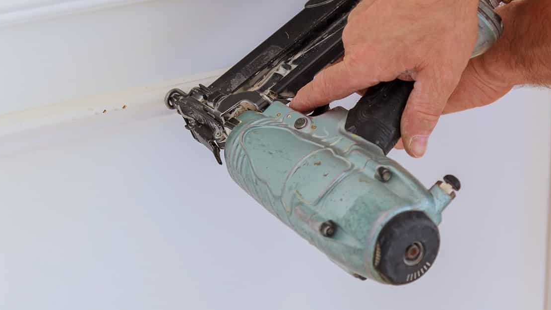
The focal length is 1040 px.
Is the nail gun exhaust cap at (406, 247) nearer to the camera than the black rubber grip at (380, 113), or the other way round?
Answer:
The nail gun exhaust cap.
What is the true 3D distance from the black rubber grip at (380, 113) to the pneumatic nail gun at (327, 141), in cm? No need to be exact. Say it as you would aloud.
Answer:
Six centimetres.
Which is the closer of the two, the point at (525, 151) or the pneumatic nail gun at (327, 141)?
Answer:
The pneumatic nail gun at (327, 141).
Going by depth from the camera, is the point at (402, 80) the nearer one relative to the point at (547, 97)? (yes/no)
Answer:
Yes.
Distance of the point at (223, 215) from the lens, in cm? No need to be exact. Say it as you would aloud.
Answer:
One hundred one centimetres.
